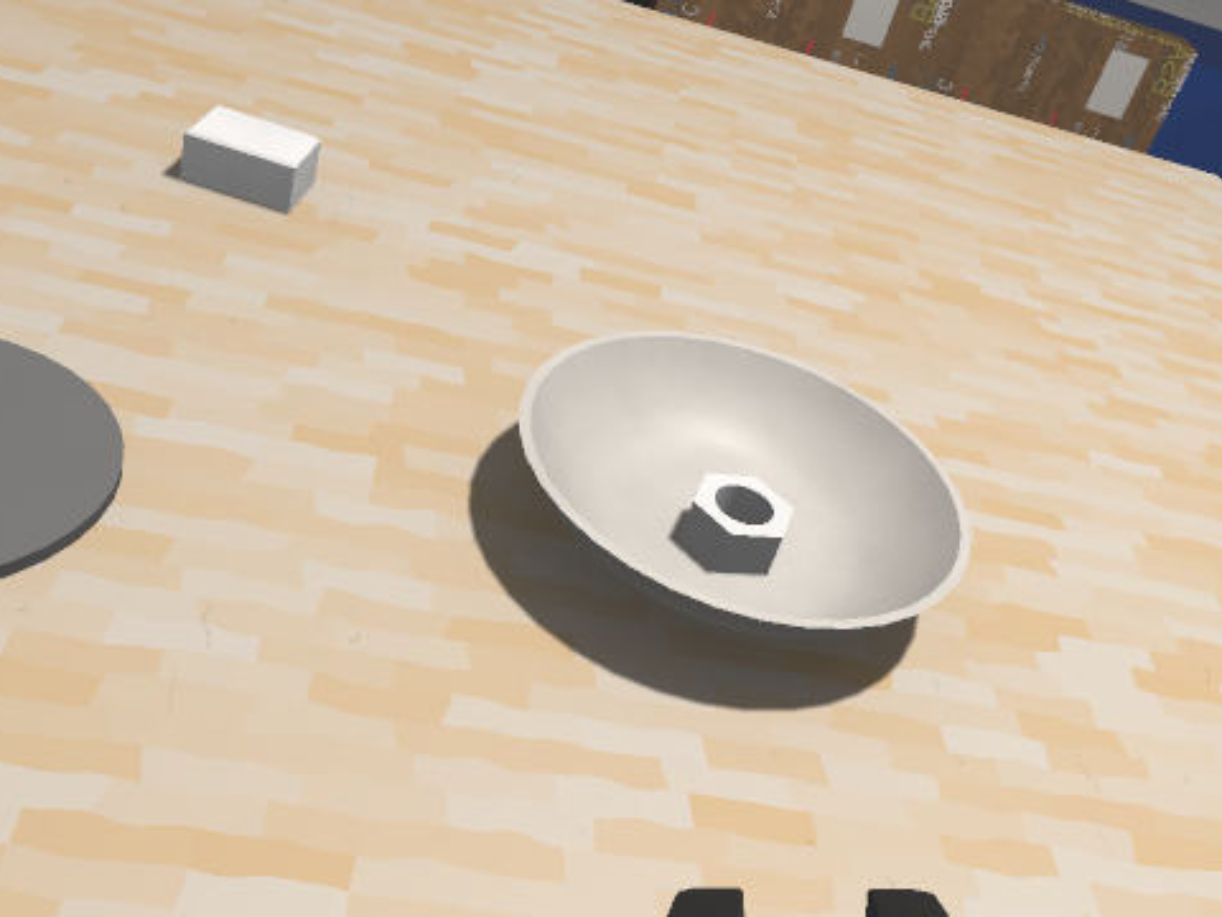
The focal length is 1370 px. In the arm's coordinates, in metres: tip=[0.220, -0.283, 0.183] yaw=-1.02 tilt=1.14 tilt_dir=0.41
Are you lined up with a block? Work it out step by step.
Block: at (250, 159)
Where the gripper would land if it went straight down: below the picture
Offset right in the picture ≈ -0.137 m
Offset up in the picture ≈ 0.328 m
Picture right, in the arm's axes = (cos(yaw), sin(yaw)) = (cos(-1.02), sin(-1.02)) = (0.523, -0.852)
Picture up, in the arm's axes = (-sin(yaw), cos(yaw)) = (0.852, 0.523)
Move = offset right × picture right + offset up × picture up = -0.137 × (0.523, -0.852) + 0.328 × (0.852, 0.523) = (0.208, 0.288) m
New position = tip + move = (0.220, -0.283) + (0.208, 0.288) = (0.428, 0.005) m
Distance to move = √(0.208² + 0.288²) = 0.355 m
Lined up (within 0.02 m)? 0.355 ≥ 0.02, so no
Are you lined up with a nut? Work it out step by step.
Nut: at (731, 538)
Where the gripper would land if it went straight down: below the picture
Offset right in the picture ≈ 0.024 m
Offset up in the picture ≈ 0.192 m
Picture right, in the arm's axes = (cos(yaw), sin(yaw)) = (cos(-1.02), sin(-1.02)) = (0.523, -0.852)
Picture up, in the arm's axes = (-sin(yaw), cos(yaw)) = (0.852, 0.523)
Move = offset right × picture right + offset up × picture up = 0.024 × (0.523, -0.852) + 0.192 × (0.852, 0.523) = (0.176, 0.080) m
New position = tip + move = (0.220, -0.283) + (0.176, 0.080) = (0.396, -0.203) m
Distance to move = √(0.176² + 0.080²) = 0.193 m
Lined up (within 0.02 m)? 0.193 ≥ 0.02, so no
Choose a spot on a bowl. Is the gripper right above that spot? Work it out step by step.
Bowl: at (744, 419)
Where the gripper would land if it went straight down: below the picture
Offset right in the picture ≈ 0.030 m
Offset up in the picture ≈ 0.260 m
Picture right, in the arm's axes = (cos(yaw), sin(yaw)) = (cos(-1.02), sin(-1.02)) = (0.523, -0.852)
Picture up, in the arm's axes = (-sin(yaw), cos(yaw)) = (0.852, 0.523)
Move = offset right × picture right + offset up × picture up = 0.030 × (0.523, -0.852) + 0.260 × (0.852, 0.523) = (0.237, 0.110) m
New position = tip + move = (0.220, -0.283) + (0.237, 0.110) = (0.457, -0.173) m
Distance to move = √(0.237² + 0.110²) = 0.261 m
Lined up (within 0.02 m)? 0.261 ≥ 0.02, so no
